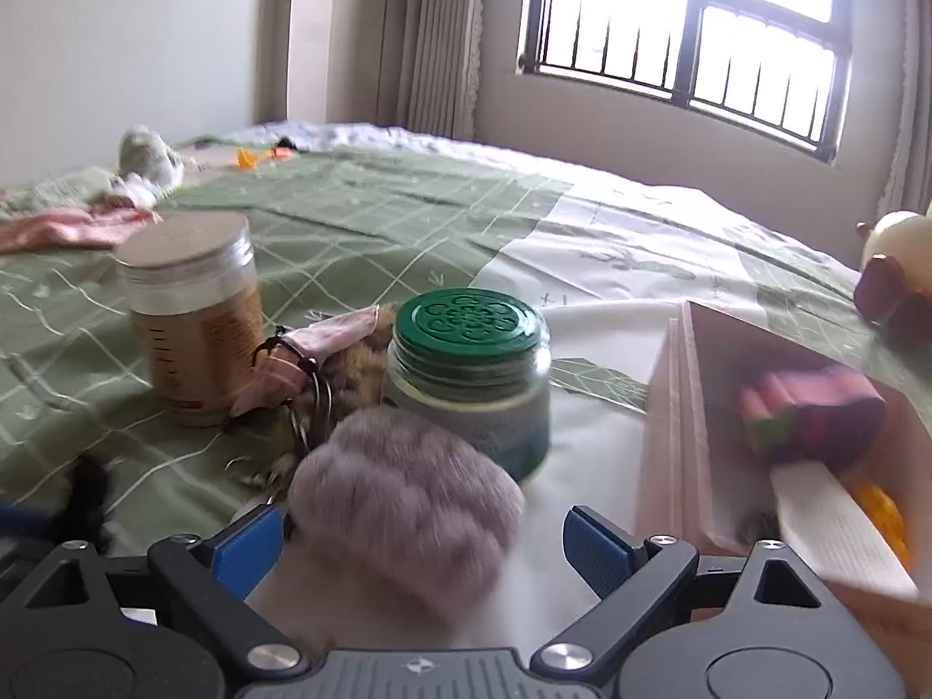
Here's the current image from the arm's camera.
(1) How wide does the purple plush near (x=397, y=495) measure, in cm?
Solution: Roughly 7.8 cm.
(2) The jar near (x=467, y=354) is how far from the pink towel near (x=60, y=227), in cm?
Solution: Roughly 57.1 cm.
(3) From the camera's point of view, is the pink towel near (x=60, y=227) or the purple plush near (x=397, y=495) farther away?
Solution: The pink towel.
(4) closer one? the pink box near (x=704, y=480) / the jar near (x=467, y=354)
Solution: The pink box.
